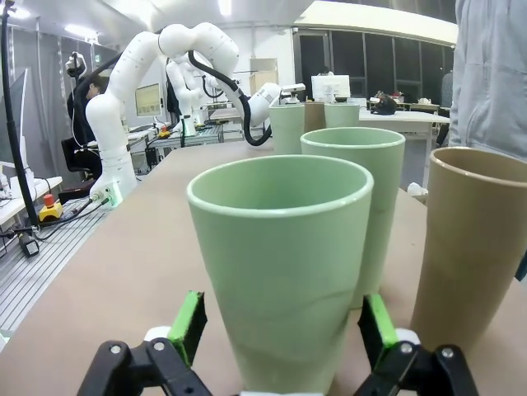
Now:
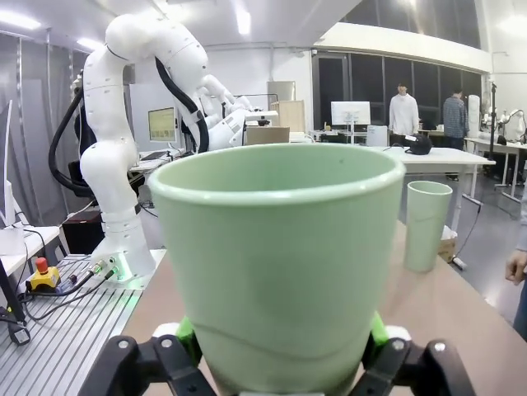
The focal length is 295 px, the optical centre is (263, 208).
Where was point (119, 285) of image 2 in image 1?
[113, 209]
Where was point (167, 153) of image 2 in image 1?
[153, 125]
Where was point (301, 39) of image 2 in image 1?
[282, 17]
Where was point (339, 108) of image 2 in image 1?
[319, 82]
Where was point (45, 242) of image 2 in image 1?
[51, 186]
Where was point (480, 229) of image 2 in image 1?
hidden
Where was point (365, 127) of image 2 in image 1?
[344, 99]
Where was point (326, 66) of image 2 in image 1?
[307, 43]
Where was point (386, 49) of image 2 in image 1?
[366, 26]
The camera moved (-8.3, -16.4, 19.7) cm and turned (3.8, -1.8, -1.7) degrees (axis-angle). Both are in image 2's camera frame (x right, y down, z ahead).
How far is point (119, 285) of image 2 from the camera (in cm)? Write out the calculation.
In image 1: (113, 209)
Lens distortion: too large to triangulate
Estimated depth ~ 75.3 cm
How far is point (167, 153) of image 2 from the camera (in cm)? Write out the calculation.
In image 1: (153, 125)
Lens distortion: too large to triangulate
Estimated depth ~ 293.3 cm
